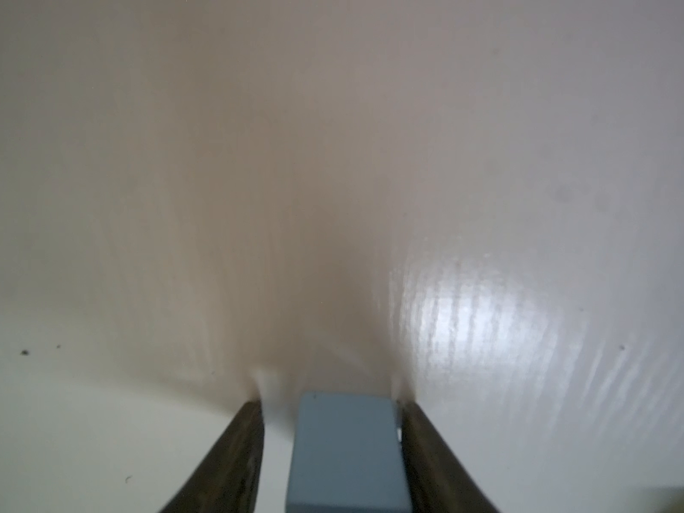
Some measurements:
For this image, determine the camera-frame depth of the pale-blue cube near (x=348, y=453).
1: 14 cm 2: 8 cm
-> 2
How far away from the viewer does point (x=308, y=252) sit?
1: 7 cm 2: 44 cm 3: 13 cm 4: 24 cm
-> 1
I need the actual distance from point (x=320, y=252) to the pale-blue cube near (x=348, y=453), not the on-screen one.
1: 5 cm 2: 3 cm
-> 1
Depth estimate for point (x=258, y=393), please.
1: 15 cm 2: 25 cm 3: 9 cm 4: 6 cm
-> 3
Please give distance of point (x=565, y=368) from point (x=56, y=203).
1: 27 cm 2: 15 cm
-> 2
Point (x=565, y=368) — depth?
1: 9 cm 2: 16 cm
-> 1
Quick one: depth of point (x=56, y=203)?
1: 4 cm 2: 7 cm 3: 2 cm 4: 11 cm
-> 2
